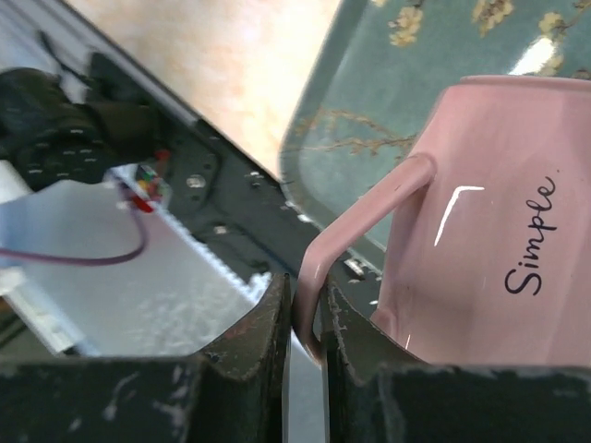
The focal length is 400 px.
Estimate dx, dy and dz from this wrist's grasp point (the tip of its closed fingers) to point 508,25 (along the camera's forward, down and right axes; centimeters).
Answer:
(7.6, -13.6, 11.9)

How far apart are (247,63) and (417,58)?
148mm

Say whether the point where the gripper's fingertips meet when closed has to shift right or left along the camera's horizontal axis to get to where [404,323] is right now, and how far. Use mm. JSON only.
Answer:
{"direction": "right", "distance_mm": 31}

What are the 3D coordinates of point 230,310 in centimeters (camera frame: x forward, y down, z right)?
(44.7, 9.9, -7.1)

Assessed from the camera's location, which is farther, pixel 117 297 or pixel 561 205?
pixel 117 297

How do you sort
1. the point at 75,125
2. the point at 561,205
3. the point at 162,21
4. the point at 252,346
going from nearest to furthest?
the point at 252,346 < the point at 561,205 < the point at 75,125 < the point at 162,21

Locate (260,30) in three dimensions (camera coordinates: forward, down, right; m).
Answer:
(0.323, -0.153, -0.027)

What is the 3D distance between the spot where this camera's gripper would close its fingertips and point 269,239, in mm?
238

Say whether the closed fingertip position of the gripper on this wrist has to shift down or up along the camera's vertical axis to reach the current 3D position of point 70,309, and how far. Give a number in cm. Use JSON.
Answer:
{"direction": "down", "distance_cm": 12.2}

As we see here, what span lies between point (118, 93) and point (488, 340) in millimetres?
430

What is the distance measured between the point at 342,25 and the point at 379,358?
10.20 inches

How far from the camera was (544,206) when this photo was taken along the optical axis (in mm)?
110

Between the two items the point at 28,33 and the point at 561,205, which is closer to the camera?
the point at 561,205

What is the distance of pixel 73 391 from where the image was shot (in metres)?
0.033

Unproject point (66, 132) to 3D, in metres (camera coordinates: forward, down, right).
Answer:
(0.312, -0.067, -0.173)

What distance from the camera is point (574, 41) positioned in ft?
0.687

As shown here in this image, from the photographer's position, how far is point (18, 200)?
64.7cm

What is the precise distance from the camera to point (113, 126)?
0.366 m

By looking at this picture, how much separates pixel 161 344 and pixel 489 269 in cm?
51.8

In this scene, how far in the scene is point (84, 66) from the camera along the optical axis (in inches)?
17.75

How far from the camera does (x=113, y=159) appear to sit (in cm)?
36.1

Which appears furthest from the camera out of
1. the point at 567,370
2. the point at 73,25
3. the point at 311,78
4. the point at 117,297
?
the point at 117,297

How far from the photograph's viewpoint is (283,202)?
1.196 feet

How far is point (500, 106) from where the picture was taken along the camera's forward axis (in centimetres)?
11.4

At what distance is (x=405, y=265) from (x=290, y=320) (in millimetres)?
54

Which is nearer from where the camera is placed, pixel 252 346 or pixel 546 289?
pixel 252 346

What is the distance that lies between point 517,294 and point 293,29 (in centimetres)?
26.5
